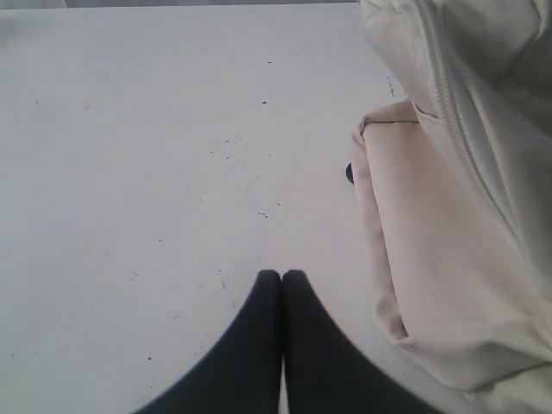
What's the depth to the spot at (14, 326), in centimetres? 26.0 cm
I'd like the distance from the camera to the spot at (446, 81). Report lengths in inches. 6.2 in
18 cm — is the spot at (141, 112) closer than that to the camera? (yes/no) no
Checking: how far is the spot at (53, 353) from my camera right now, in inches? 9.7 in
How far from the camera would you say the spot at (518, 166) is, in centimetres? 15.7 cm
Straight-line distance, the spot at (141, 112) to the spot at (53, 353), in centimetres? 26.0 cm
